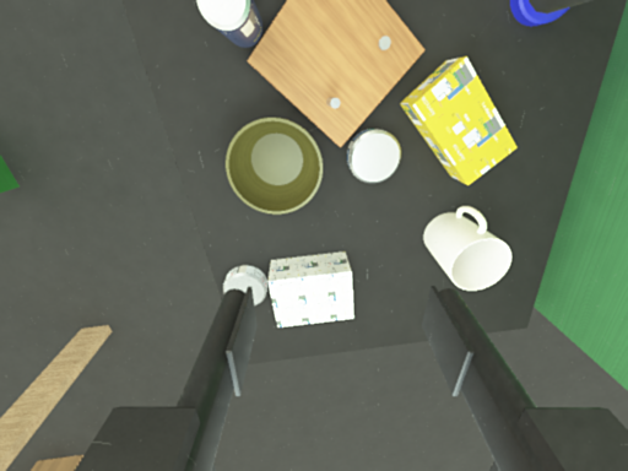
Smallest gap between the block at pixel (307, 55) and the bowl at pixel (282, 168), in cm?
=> 2.4
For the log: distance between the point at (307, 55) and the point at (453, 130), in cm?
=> 24.0
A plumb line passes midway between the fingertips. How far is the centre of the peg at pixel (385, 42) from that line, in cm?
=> 18.2
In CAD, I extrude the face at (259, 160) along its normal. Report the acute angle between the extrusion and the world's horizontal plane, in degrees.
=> 90
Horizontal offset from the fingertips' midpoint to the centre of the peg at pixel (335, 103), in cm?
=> 7.9
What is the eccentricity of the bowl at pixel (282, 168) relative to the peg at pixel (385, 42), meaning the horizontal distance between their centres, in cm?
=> 22.9
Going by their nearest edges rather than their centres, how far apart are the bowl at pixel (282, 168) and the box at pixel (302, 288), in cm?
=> 12.6
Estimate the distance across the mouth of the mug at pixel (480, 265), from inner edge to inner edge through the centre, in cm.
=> 9.7
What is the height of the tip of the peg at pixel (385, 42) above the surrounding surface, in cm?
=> 0.6
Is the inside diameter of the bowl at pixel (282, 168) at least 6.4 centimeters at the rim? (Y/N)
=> Y.
